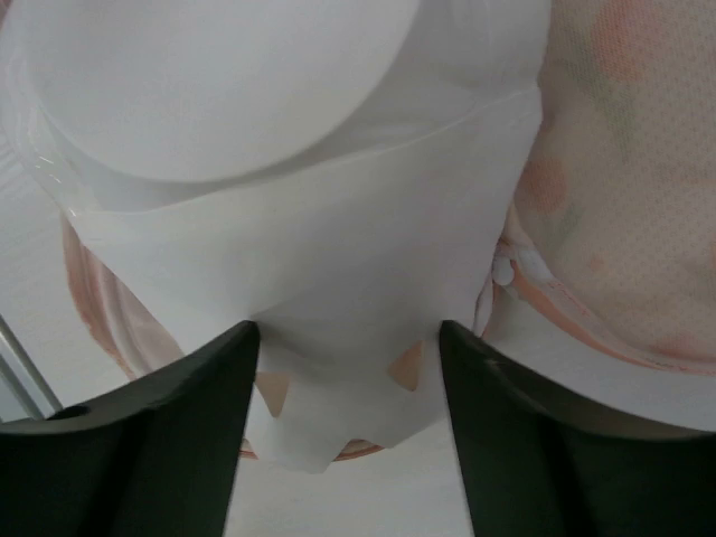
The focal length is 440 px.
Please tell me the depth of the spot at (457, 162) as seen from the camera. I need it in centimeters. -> 12.6 cm
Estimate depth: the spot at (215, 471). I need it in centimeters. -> 10.2 cm
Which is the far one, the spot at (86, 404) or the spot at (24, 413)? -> The spot at (24, 413)
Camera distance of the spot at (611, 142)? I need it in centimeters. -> 14.9 cm
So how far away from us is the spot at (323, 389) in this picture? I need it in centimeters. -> 14.8 cm
